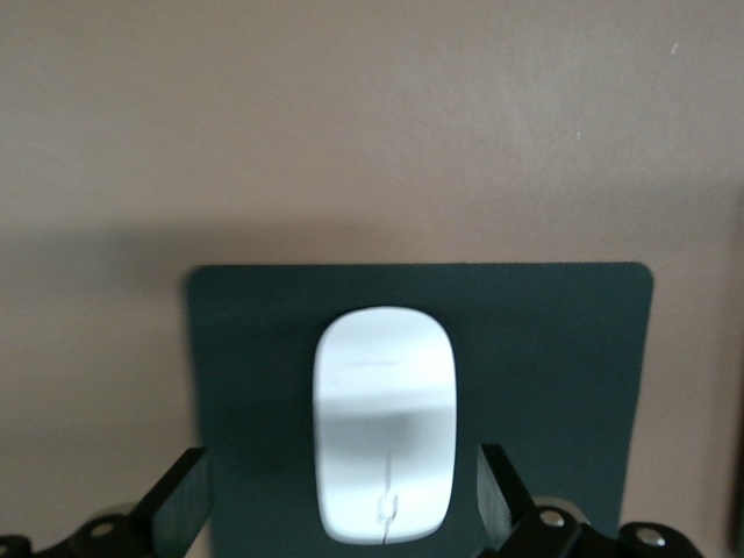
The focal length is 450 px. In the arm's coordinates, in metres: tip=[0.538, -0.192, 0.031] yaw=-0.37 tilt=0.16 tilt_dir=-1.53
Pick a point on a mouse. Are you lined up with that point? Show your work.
Mouse: at (384, 407)
Going straight down, the gripper lands at: (347, 422)
Offset right in the image ≈ 0.016 m
Offset up in the image ≈ 0.006 m
Image right, in the arm's axes = (cos(yaw), sin(yaw)) = (cos(-0.37), sin(-0.37)) = (0.932, -0.362)
Image up, in the arm's axes = (-sin(yaw), cos(yaw)) = (0.362, 0.932)
Move = offset right · image right + offset up · image up = 0.016 · (0.932, -0.362) + 0.006 · (0.362, 0.932) = (0.017, 0.000) m
Goal = tip + move = (0.538, -0.192) + (0.017, 0.000) = (0.555, -0.192) m
Distance to move = √(0.017² + 0.000²) = 0.017 m
Lined up (within 0.02 m)? 0.017 < 0.02, so yes
